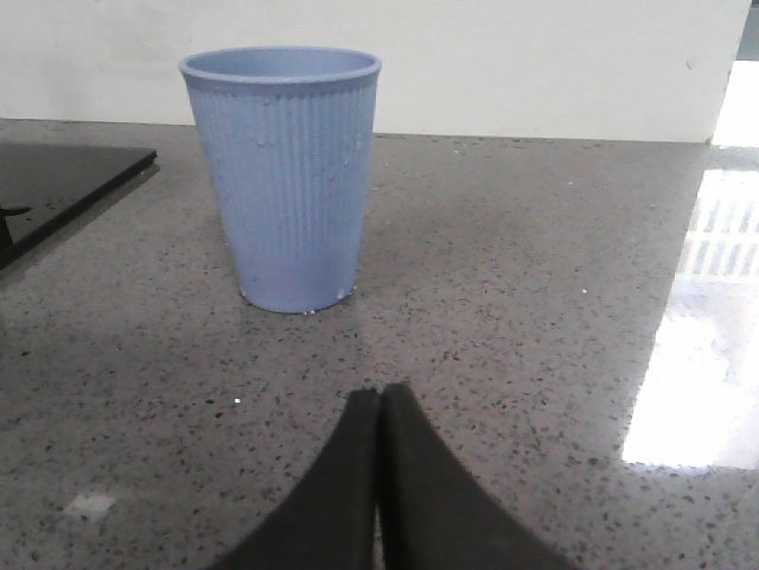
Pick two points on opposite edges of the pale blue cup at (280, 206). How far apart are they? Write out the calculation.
Physical size: about 12.7 cm
Edge pixels: (280, 48), (280, 312)
Size in pixels = 312 - 48 = 264 px
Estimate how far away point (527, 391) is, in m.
0.23
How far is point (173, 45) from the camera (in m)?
0.53
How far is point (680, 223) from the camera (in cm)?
37.2
